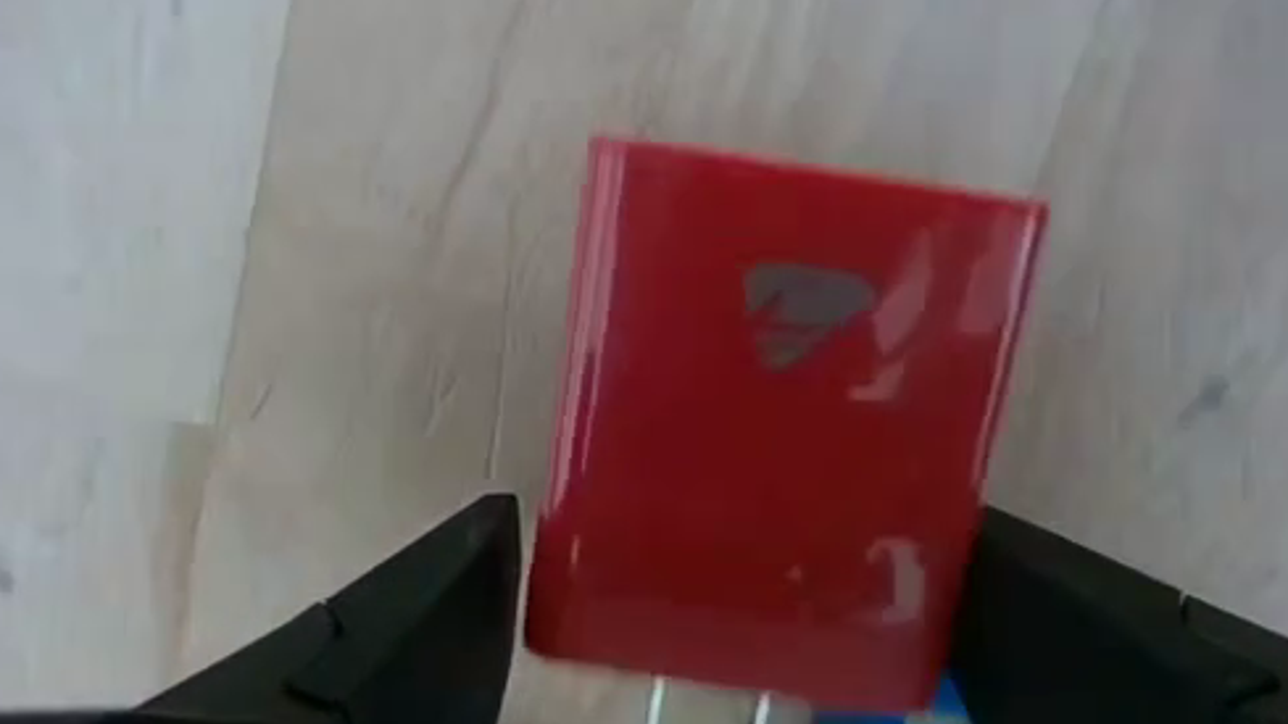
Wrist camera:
The red block @ (775, 427) is approximately 4.2 cm in width.
